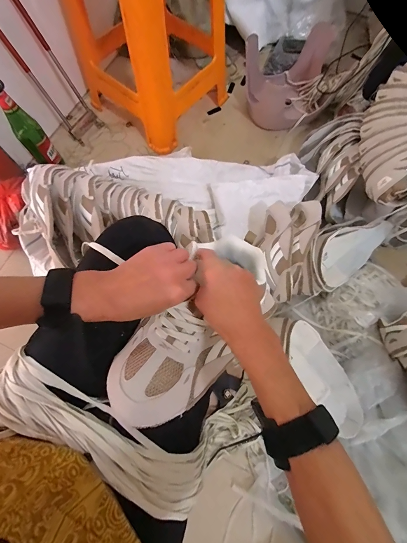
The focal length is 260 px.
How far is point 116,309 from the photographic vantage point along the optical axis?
25.4 centimetres

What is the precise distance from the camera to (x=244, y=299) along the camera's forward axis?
26.3 centimetres

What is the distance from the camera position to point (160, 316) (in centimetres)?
33.4

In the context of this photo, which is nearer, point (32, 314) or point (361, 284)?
point (32, 314)

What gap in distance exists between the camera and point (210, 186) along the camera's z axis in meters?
0.748

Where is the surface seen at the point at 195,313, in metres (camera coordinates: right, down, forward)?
(-0.011, 0.054, 0.334)

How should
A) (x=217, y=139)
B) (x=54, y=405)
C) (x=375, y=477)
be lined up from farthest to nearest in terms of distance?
1. (x=217, y=139)
2. (x=375, y=477)
3. (x=54, y=405)

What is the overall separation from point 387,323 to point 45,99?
3.766 feet

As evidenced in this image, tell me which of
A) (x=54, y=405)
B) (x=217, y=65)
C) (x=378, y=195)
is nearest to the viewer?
(x=54, y=405)

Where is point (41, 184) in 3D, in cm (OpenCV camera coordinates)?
(-33.8, -18.2, 54.7)

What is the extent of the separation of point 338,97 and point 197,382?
1.045 metres

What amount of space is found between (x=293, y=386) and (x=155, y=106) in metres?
0.833

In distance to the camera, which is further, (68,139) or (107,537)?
(68,139)

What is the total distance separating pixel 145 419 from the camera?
30.2 centimetres

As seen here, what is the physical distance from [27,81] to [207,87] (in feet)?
1.697

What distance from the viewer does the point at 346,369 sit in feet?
2.117

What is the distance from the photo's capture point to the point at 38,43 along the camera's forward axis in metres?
0.811

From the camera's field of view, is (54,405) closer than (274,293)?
Yes

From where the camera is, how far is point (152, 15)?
599 millimetres

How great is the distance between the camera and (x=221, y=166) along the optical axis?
80.4 cm

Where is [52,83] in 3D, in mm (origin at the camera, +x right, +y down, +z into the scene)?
(-547, -683, 947)

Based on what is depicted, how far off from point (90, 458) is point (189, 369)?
0.482ft

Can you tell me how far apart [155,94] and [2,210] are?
0.524 m
